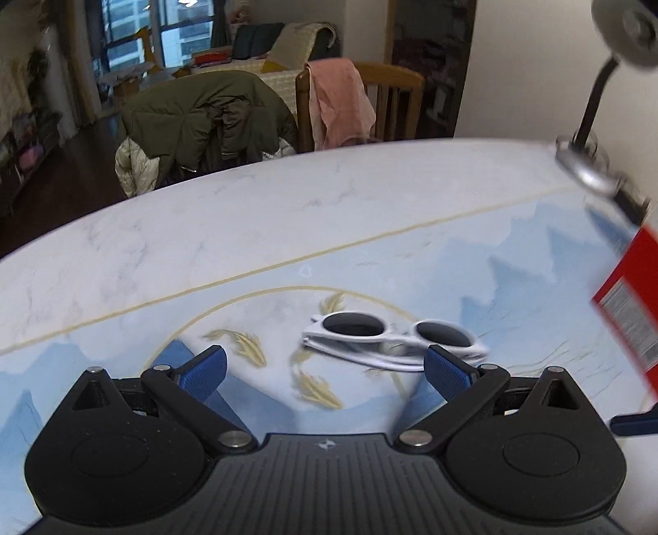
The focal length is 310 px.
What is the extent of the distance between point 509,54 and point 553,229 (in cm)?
80.8

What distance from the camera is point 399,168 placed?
1.262 ft

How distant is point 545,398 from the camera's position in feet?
0.219

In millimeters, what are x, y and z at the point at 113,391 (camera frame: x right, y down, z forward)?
(-65, 36, 73)

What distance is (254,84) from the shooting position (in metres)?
0.819

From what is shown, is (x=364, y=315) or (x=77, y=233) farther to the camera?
(x=77, y=233)

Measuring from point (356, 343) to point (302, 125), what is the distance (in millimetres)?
871

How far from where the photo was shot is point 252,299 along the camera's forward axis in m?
0.239

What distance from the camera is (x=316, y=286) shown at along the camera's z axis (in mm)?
250

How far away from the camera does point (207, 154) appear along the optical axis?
0.961 metres

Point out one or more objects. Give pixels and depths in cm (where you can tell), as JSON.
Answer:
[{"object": "pink cloth", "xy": [341, 103], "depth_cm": 87.2}, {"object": "wooden chair", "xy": [391, 98], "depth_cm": 100.8}, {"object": "white wall", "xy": [526, 69], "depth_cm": 65.1}, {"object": "pale throw", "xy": [296, 37], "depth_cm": 158.2}, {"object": "olive jacket", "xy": [205, 119], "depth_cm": 86.1}, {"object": "desk lamp", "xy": [617, 24]}]

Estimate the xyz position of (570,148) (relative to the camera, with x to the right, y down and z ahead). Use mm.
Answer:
(531, -273, 469)

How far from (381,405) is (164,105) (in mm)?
1018

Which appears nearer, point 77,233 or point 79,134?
point 77,233

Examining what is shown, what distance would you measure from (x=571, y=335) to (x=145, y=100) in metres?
1.125

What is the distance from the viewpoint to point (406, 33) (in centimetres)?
346.4

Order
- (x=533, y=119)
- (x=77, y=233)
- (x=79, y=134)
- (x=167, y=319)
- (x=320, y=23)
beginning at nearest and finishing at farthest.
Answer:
1. (x=167, y=319)
2. (x=77, y=233)
3. (x=533, y=119)
4. (x=320, y=23)
5. (x=79, y=134)

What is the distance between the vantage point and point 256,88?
2.714 ft
